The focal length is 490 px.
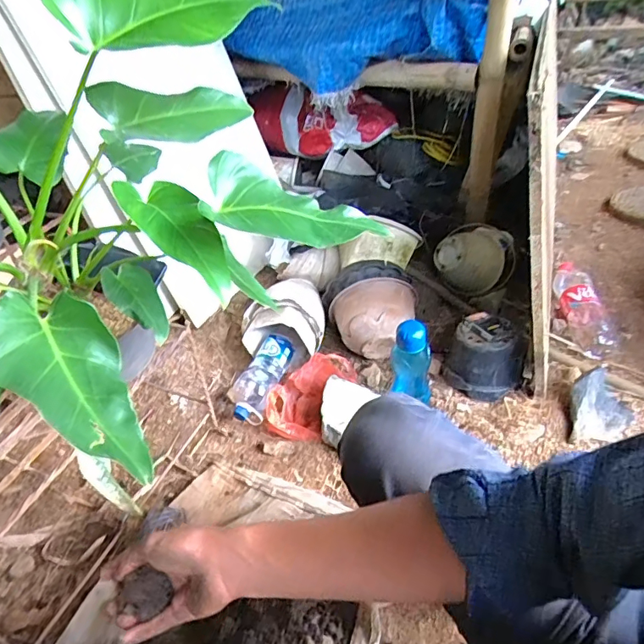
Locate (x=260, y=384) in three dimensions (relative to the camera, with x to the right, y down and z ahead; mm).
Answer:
(-145, 147, 1142)

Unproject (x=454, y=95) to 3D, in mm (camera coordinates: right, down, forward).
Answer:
(343, -587, 1257)

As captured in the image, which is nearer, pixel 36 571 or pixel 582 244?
pixel 36 571

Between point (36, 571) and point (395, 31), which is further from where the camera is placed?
point (395, 31)

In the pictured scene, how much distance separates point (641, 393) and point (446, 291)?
0.521m

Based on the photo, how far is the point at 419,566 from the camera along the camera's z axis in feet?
1.200

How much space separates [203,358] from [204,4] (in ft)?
2.981

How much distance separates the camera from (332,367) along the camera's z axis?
1161 mm

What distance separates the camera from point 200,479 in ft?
3.229

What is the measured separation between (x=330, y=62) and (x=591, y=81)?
1.599 m

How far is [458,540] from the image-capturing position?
1.144ft

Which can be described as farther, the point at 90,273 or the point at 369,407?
the point at 90,273

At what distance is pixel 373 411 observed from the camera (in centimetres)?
48.8

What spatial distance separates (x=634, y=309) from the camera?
120.6 centimetres

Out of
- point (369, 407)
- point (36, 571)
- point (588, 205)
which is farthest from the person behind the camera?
point (588, 205)

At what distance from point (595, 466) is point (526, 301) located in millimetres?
1068

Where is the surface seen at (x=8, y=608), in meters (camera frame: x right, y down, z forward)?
(-0.541, 0.494, 0.836)

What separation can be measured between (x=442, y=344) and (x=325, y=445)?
0.490m

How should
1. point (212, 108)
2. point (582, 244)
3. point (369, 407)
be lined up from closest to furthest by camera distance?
1. point (369, 407)
2. point (212, 108)
3. point (582, 244)

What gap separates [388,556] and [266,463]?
2.204 ft

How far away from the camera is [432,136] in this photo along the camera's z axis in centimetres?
149.8

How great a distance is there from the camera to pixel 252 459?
1.021 meters

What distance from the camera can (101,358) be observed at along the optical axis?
452mm
